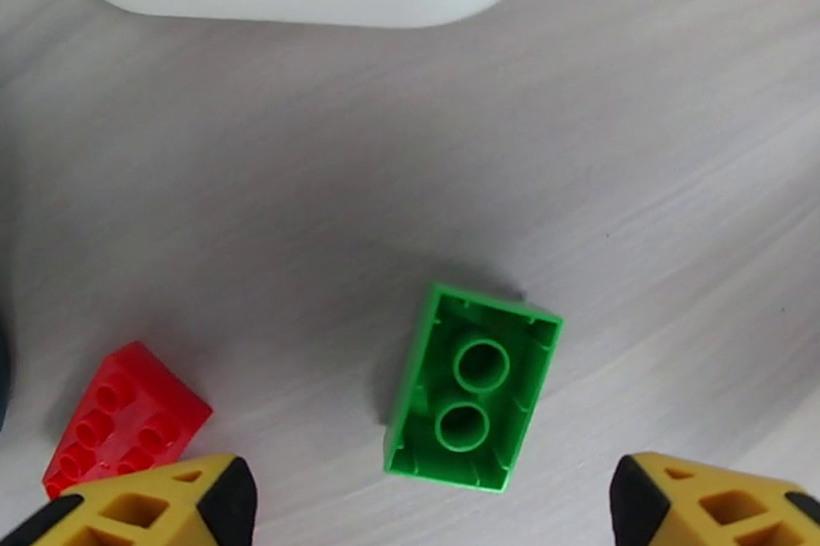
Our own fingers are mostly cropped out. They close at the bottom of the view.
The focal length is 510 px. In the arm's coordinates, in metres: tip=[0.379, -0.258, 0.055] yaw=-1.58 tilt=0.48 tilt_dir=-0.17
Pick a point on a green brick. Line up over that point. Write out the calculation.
Green brick: at (474, 389)
Where the gripper would land: (417, 455)
Offset right in the picture ≈ 0.012 m
Offset up in the picture ≈ 0.016 m
Picture right, in the arm's axes = (cos(yaw), sin(yaw)) = (cos(-1.58), sin(-1.58)) = (-0.009, -1.000)
Picture up, in the arm's axes = (-sin(yaw), cos(yaw)) = (1.000, -0.009)
Move = offset right × picture right + offset up × picture up = 0.012 × (-0.009, -1.000) + 0.016 × (1.000, -0.009) = (0.016, -0.012) m
Goal = tip + move = (0.379, -0.258) + (0.016, -0.012) = (0.395, -0.270) m
Length of the move = √(0.016² + (-0.012)²) = 0.02000 m
Lined up already (within 0.02 m)? 0.02000 ≥ 0.02, so no
